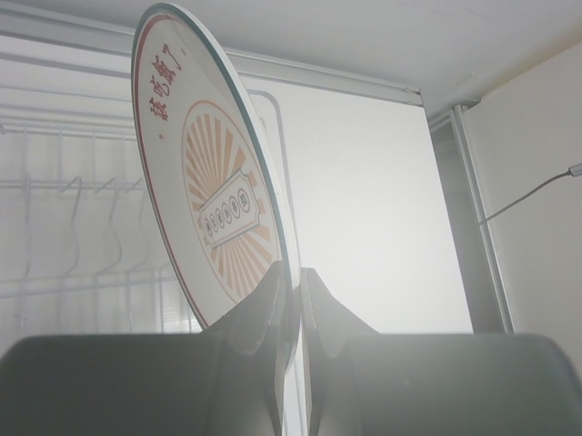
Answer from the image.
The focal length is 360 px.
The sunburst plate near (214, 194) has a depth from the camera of 196 mm.
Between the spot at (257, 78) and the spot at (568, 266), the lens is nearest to the spot at (257, 78).
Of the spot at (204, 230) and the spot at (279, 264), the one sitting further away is the spot at (204, 230).
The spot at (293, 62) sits 587 mm from the camera.
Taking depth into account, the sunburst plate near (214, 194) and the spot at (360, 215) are 395 mm apart.
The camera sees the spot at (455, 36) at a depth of 623 mm.
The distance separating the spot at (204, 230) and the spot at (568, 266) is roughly 744 mm.
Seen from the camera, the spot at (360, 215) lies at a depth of 564 mm.
